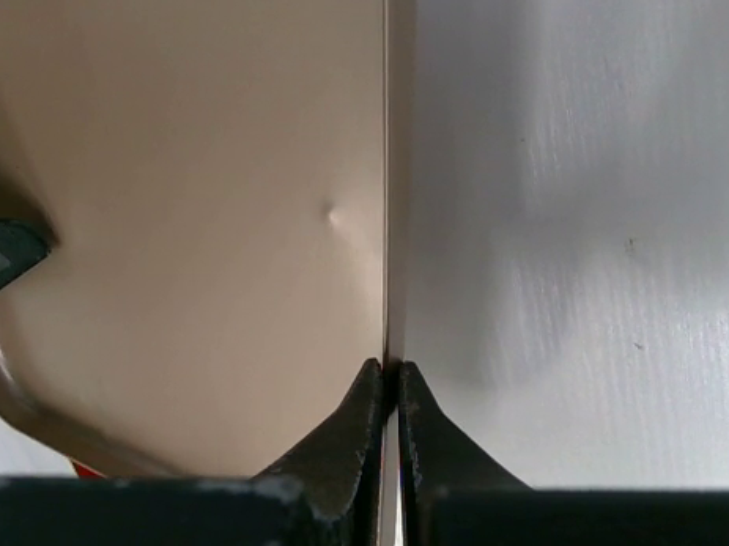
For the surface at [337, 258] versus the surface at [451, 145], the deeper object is the surface at [451, 145].
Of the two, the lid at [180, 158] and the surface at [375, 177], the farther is the lid at [180, 158].
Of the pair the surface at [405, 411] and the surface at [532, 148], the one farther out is the surface at [532, 148].
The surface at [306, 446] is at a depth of 9.1 cm.
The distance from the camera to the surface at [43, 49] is 17.6 cm.
